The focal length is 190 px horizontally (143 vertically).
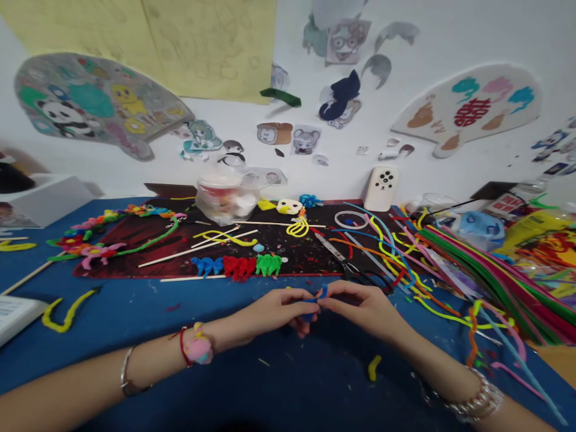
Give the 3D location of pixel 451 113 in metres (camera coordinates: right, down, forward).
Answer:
(0.369, -0.306, 0.443)

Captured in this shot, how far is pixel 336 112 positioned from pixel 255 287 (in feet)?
1.65

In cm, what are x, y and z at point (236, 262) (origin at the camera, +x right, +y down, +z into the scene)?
(-9.5, 11.5, 34.4)

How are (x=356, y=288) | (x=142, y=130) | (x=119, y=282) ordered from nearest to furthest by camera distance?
1. (x=356, y=288)
2. (x=119, y=282)
3. (x=142, y=130)

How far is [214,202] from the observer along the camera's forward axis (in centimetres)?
41.4

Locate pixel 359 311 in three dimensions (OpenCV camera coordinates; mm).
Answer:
(87, 155, 227)

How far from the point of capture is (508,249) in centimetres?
52.6

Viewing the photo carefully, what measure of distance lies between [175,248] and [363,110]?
0.56 metres

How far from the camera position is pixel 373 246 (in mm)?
427

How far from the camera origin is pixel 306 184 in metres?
0.58

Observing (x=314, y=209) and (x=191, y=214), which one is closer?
(x=191, y=214)

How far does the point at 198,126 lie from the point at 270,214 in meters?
0.31

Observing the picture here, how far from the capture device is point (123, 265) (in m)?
0.33

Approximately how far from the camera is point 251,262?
0.35 metres

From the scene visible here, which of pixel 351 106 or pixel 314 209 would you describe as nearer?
pixel 351 106

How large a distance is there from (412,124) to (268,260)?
1.703 feet

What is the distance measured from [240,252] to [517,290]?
0.51 m

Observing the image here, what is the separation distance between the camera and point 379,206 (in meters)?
0.56

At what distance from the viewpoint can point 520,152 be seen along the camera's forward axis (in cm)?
54.6

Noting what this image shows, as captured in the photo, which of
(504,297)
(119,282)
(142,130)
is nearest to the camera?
(119,282)

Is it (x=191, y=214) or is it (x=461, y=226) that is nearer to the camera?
(x=191, y=214)

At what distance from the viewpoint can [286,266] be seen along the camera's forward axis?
36.1cm

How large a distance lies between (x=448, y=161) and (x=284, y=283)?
0.63 meters
